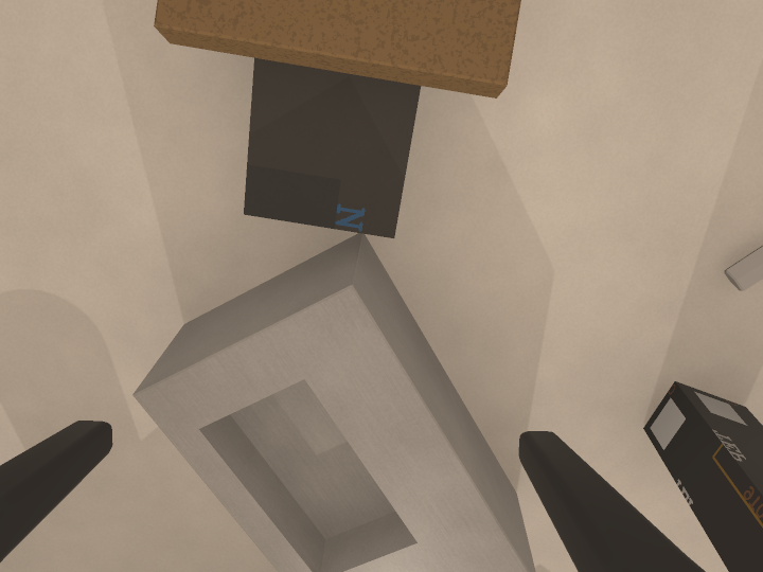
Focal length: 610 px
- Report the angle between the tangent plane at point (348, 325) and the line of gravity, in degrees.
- About 90 deg
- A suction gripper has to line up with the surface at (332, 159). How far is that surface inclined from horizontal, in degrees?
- About 0 deg
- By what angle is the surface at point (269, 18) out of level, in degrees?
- About 20 deg
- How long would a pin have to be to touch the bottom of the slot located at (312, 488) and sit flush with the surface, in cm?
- About 1.7 cm
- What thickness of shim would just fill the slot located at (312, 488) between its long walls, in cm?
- About 3.5 cm
